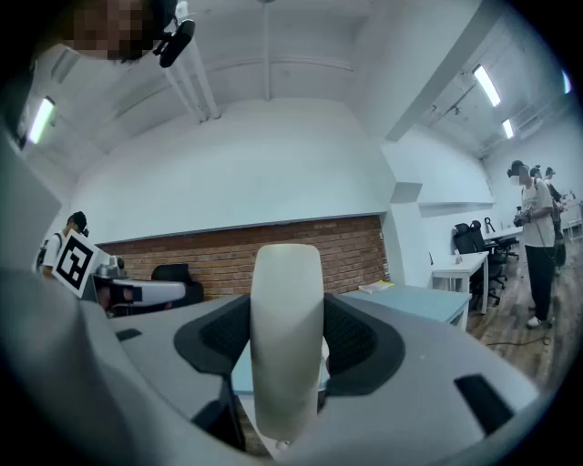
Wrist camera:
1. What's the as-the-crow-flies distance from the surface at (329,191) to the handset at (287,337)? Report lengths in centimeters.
Roughly 117 centimeters
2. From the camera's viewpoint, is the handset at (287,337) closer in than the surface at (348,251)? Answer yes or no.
Yes
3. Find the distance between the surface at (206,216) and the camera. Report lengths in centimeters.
Roughly 102 centimeters
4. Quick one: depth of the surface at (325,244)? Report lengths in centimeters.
Roughly 118 centimeters
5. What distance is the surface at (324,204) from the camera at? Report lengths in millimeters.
Roughly 1104 millimeters
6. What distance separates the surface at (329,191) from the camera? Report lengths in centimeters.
Roughly 113 centimeters
